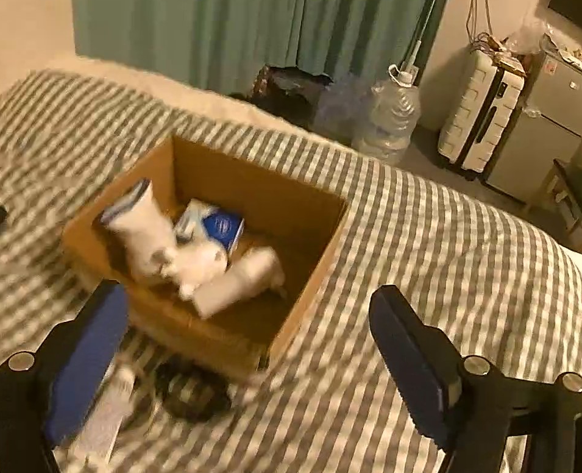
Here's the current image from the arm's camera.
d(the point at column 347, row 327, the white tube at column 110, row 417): 10.1 inches.
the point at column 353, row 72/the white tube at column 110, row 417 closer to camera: The white tube at column 110, row 417.
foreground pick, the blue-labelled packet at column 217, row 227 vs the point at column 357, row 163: The blue-labelled packet at column 217, row 227.
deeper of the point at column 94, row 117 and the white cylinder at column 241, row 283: The point at column 94, row 117.
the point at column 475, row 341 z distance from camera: 14.2 inches.
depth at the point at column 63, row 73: 20.4 inches.
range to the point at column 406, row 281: 17.0 inches.
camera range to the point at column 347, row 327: 15.9 inches.
